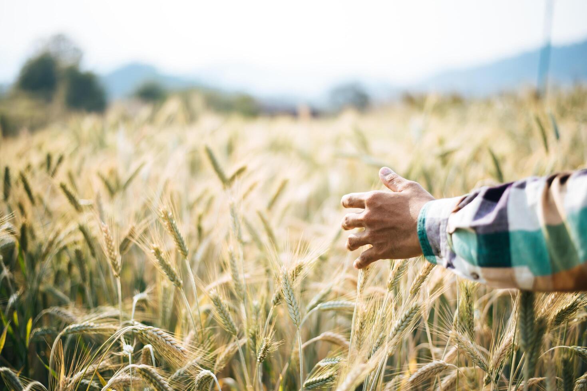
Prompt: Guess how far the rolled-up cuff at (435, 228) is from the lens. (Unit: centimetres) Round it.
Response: About 50 cm

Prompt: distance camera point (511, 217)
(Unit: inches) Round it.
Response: About 19 in

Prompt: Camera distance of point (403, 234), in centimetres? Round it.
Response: About 52 cm

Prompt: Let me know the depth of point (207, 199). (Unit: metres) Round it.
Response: About 0.74 m

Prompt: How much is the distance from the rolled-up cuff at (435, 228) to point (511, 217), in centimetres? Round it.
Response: About 10 cm

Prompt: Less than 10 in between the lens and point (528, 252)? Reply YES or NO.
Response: NO

